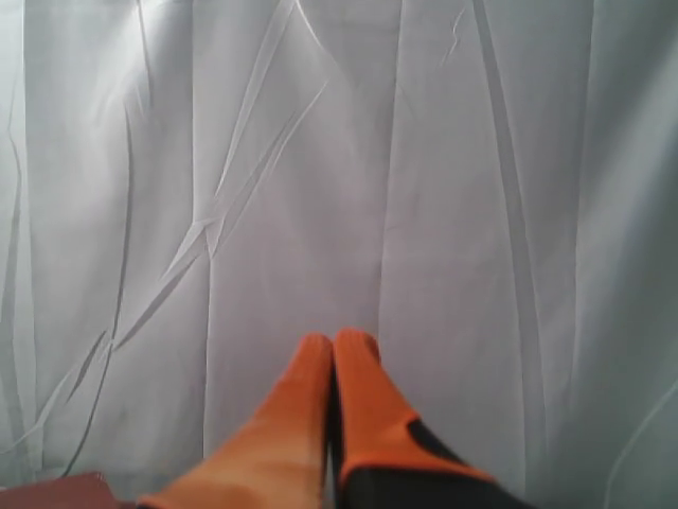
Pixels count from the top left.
point (645, 280) z distance from camera (cm): 69
point (320, 240) distance from lens (cm): 71
camera depth of point (530, 245) (cm): 69
point (270, 69) / point (530, 245) distance (cm): 41
point (270, 69) depth from viewpoint (cm): 68
point (36, 64) range from camera (cm): 70
